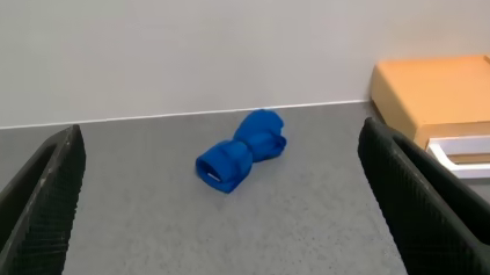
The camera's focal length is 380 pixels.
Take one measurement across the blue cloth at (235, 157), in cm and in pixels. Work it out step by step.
Physical size ≈ 16.7 cm
Opposite edges: (207, 182), (281, 120)
Apparent size = √((281 − 207)² + (182 − 120)²) = 97 px
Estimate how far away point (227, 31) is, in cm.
67.8
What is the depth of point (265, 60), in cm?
70.4
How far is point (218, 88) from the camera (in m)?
0.743
